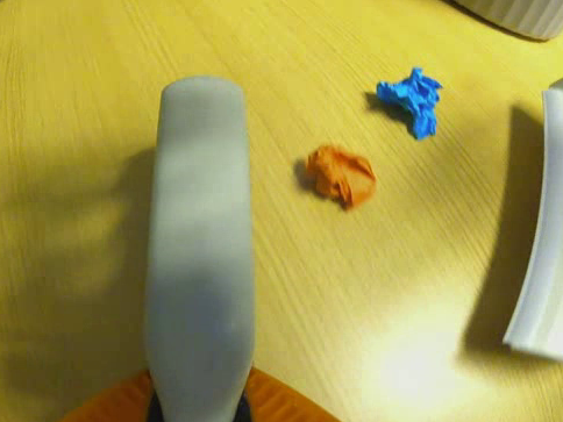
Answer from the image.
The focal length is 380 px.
the surface at <512, 194> to the surface at <448, 6> dist	21.9 cm.
camera-to-surface at <455, 119> distance	22.3 cm.
est. distance the surface at <84, 48> to the surface at <461, 45>	29.4 cm.
depth reading for the surface at <84, 48>	21.1 cm.
range to the surface at <461, 45>	25.6 cm.
